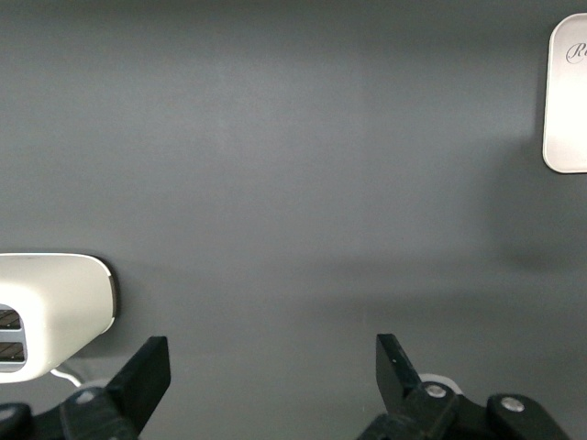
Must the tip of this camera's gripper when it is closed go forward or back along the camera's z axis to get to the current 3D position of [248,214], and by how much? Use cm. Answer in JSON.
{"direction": "forward", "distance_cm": 39.1}

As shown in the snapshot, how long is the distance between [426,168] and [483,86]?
143 mm

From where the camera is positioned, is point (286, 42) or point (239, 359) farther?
point (239, 359)

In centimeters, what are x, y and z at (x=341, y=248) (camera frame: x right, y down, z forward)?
(7.1, 3.9, 55.9)

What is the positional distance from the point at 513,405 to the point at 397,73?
51.2cm

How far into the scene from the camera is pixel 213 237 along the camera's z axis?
56.3 cm

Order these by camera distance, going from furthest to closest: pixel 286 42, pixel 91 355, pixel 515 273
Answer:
pixel 91 355 → pixel 515 273 → pixel 286 42

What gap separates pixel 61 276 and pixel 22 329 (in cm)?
8.1

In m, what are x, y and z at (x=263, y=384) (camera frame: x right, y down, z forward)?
(-0.055, 0.270, 0.595)

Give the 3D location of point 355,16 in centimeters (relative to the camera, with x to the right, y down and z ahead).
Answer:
(8.6, -30.0, 51.2)

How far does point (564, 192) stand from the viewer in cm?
53.7

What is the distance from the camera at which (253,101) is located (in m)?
0.532

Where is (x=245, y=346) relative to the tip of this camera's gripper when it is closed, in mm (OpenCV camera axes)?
(-74, 141, 423)

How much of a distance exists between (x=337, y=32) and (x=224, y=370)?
56.2 centimetres

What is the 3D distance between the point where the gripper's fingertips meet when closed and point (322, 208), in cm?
40.0

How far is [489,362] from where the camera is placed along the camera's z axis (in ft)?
1.898

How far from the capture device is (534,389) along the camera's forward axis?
582mm

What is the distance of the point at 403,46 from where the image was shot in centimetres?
51.5

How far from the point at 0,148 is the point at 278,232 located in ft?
1.491

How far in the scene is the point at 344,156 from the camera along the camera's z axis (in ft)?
1.769

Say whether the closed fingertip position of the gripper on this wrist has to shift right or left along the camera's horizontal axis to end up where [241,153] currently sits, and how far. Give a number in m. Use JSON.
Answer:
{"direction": "left", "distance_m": 0.073}

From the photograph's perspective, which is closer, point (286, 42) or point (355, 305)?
point (286, 42)

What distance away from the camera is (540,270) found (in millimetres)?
555

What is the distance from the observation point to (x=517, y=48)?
51.1 cm

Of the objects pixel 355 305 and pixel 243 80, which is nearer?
pixel 243 80

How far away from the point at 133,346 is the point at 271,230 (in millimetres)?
308

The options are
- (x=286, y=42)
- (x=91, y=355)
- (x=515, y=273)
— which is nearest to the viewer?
(x=286, y=42)
